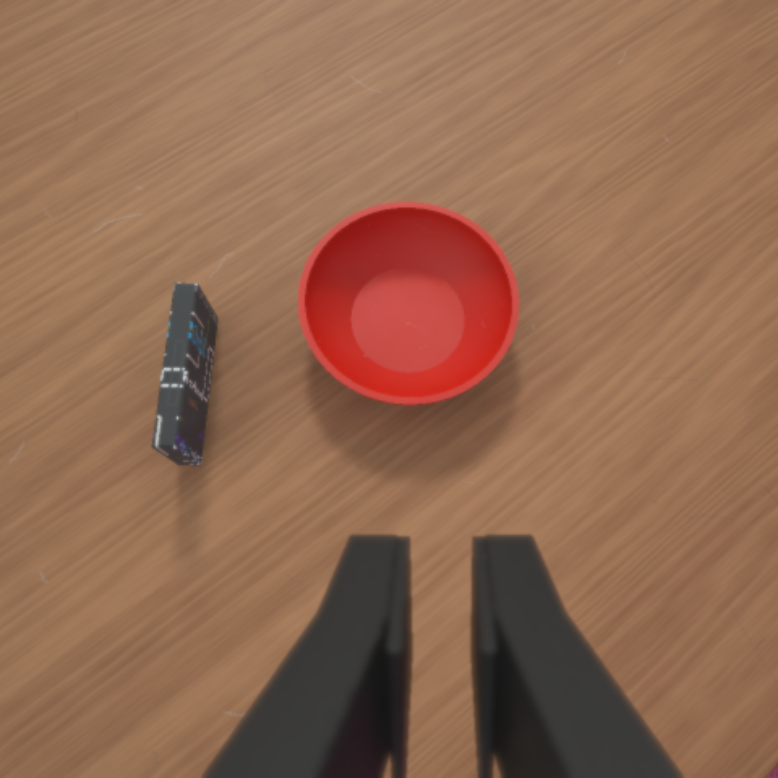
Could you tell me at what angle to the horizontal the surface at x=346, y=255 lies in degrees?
50
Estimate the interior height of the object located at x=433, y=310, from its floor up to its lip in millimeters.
22
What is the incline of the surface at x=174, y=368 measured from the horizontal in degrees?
0
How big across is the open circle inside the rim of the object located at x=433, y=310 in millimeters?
85
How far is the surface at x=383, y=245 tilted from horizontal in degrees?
44
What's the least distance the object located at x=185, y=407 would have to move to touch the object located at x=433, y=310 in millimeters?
37
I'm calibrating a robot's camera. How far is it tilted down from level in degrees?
73
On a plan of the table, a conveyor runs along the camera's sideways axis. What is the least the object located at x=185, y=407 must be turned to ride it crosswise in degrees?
1
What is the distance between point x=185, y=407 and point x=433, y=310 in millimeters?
113
